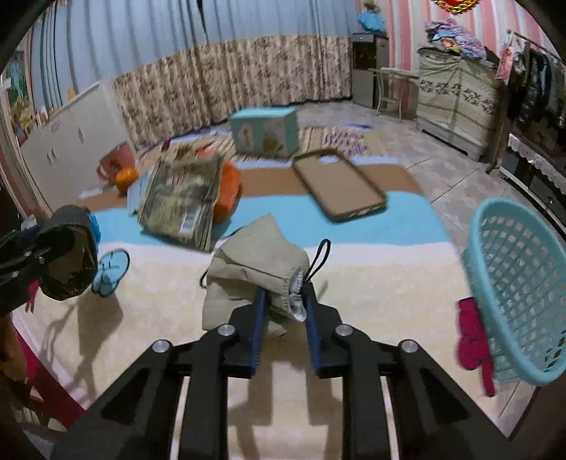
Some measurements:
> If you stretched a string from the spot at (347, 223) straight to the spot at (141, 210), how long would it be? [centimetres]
24.5 centimetres
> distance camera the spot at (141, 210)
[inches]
9.2 inches
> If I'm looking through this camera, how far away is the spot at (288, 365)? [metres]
0.124 metres
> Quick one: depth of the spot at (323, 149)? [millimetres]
314 millimetres
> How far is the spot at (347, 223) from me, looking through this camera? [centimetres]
21.2 centimetres
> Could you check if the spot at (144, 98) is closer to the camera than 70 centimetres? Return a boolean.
false
